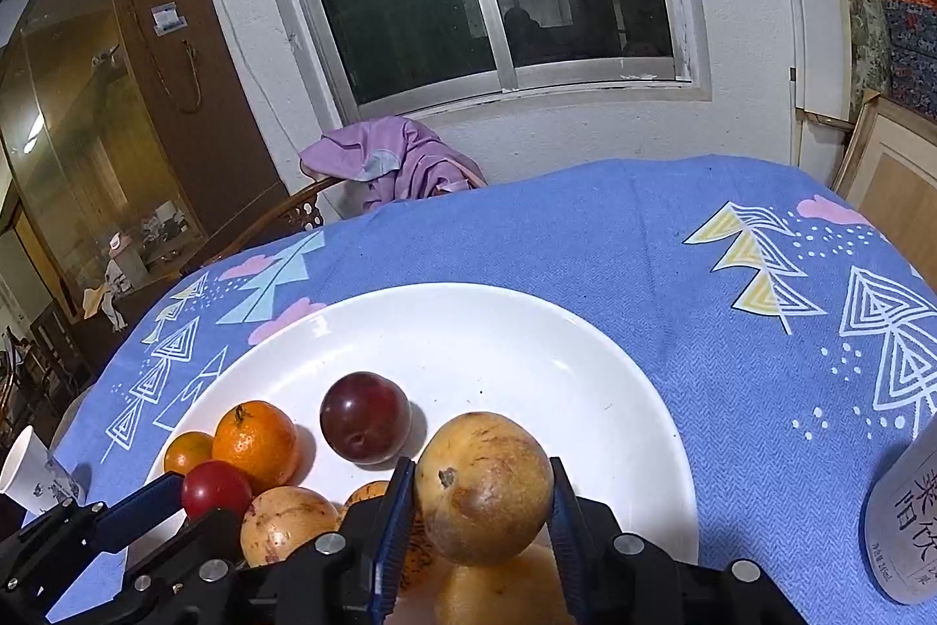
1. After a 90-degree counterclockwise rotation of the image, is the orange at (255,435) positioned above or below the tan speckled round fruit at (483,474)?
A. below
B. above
A.
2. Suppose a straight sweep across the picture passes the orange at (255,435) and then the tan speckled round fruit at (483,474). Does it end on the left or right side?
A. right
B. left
A.
